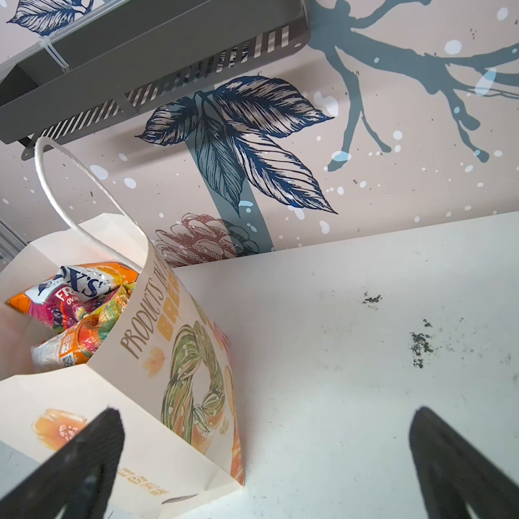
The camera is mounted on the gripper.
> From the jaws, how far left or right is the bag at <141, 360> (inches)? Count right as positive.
-3.6
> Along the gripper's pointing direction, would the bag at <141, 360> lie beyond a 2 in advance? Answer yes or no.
yes
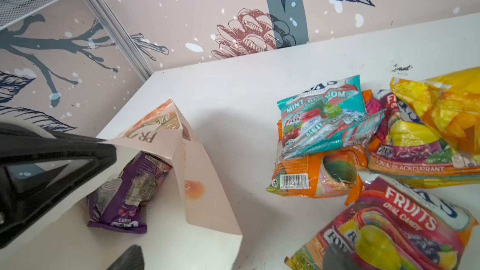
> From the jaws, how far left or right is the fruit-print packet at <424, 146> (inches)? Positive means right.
7.9
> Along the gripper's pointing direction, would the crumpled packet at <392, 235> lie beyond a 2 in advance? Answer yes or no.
yes
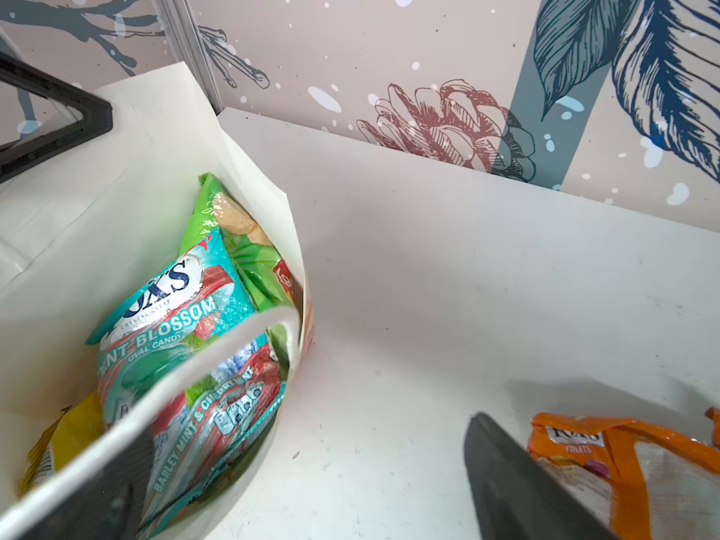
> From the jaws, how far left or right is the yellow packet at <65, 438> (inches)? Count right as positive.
-6.0
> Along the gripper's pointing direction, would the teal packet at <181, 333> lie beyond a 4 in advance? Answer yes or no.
yes
